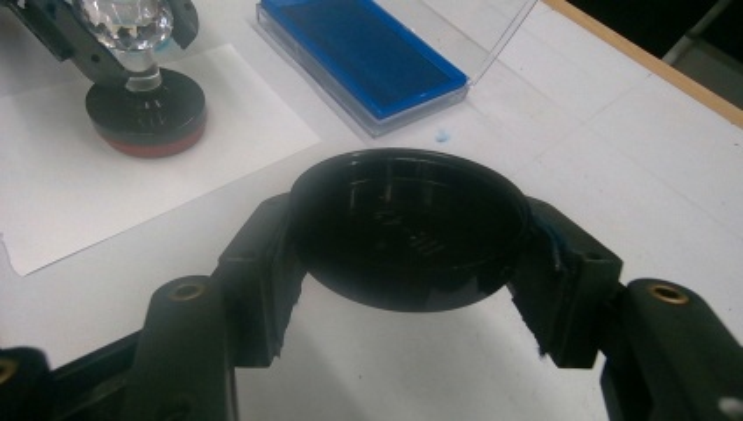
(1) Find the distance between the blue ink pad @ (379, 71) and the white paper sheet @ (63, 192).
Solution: Roughly 18.2 cm in a straight line.
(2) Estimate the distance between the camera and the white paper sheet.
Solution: Approximately 16.8 cm.
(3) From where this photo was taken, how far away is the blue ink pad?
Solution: Maybe 24.7 cm.
